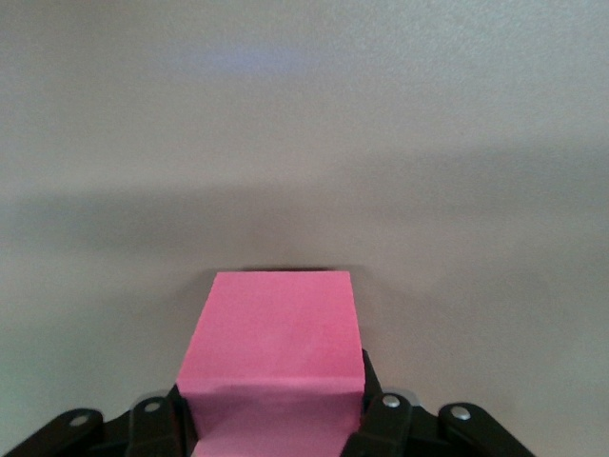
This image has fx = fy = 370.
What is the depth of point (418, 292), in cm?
18.6
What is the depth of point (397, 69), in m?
0.153
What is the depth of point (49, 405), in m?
0.222
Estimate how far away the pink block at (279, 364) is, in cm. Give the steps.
Physical size ~ 5.7 cm
Endpoints: (183, 364), (362, 364)
Apparent size = 362 - 183 = 179 px
Depth = focal length * physical size / apparent size = 370 * 5.7 / 179 = 11.8 cm
